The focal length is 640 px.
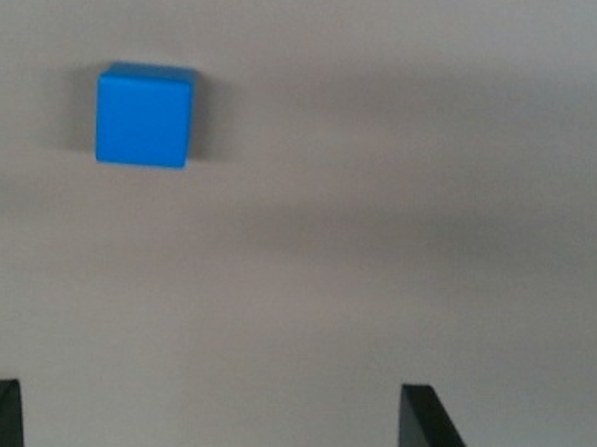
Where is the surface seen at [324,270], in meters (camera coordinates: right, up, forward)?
(0.017, -0.031, 0.447)

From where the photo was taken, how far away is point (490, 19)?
0.388 metres

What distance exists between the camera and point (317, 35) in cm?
38.1

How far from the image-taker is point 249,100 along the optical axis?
1.289 feet

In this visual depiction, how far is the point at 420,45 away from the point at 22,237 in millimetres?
284

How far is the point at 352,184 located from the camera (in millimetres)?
423

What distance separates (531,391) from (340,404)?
0.145 metres

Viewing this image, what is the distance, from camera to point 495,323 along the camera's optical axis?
18.87 inches

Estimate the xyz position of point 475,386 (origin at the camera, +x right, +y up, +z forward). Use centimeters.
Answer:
(13.1, -12.1, 50.0)

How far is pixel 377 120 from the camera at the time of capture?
0.407 meters

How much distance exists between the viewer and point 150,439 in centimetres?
49.0

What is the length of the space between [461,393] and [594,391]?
0.341 ft

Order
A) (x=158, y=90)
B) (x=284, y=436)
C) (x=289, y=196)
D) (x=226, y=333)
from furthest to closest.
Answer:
1. (x=284, y=436)
2. (x=226, y=333)
3. (x=289, y=196)
4. (x=158, y=90)

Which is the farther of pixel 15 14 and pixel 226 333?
pixel 226 333

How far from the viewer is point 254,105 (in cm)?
39.5

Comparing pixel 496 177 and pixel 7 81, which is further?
pixel 496 177

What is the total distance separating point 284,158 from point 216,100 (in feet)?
0.188
